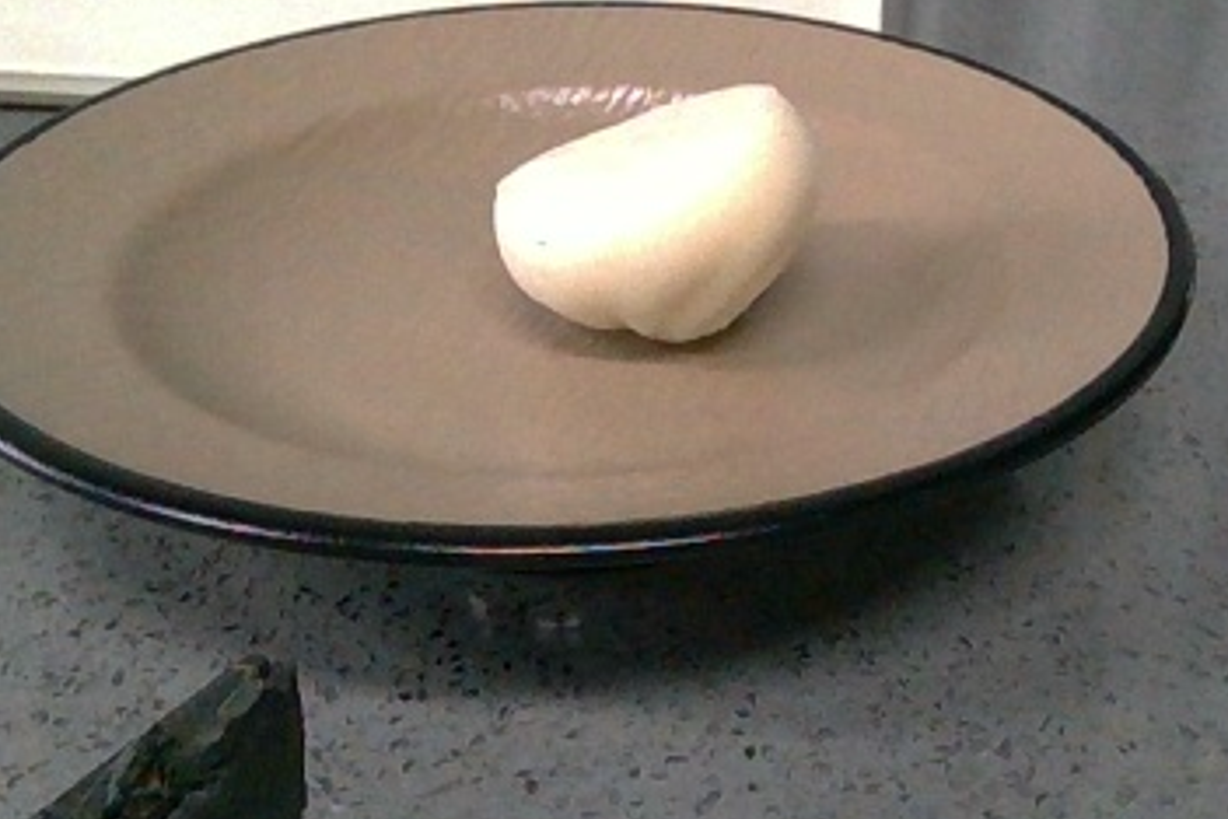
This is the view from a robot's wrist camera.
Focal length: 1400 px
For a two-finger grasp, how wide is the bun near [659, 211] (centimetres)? I'd say 5 cm.
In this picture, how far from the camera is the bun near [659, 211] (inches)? Roughly 9 in.
